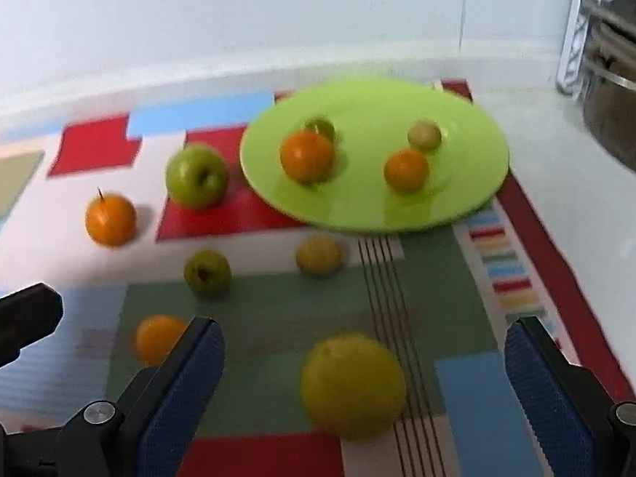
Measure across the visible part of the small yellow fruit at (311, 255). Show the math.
True span ≈ 2.9 cm
Edges: (295, 255), (342, 255)
Apparent span = 342 - 295 = 47 px
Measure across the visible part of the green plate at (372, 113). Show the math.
True span ≈ 21.6 cm
Edges: (240, 155), (508, 155)
Apparent span = 508 - 240 = 268 px
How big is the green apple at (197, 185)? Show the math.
True span ≈ 4.7 cm
Edges: (197, 144), (197, 209)
Apparent span = 209 - 144 = 65 px
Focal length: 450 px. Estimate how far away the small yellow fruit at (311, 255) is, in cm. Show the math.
Distance = focal length × true span / apparent span = 450 × 2.9 / 47 = 27.8 cm
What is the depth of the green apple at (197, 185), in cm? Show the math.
Distance = focal length × true span / apparent span = 450 × 4.7 / 65 = 32.5 cm
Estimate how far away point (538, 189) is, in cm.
35.1
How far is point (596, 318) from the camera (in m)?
0.248
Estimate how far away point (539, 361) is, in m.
0.091
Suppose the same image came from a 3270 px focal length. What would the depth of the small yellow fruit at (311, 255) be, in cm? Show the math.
Distance = focal length × true span / apparent span = 3270 × 2.9 / 47 = 201.8 cm
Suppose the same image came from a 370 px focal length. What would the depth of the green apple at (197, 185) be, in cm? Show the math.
Distance = focal length × true span / apparent span = 370 × 4.7 / 65 = 26.8 cm
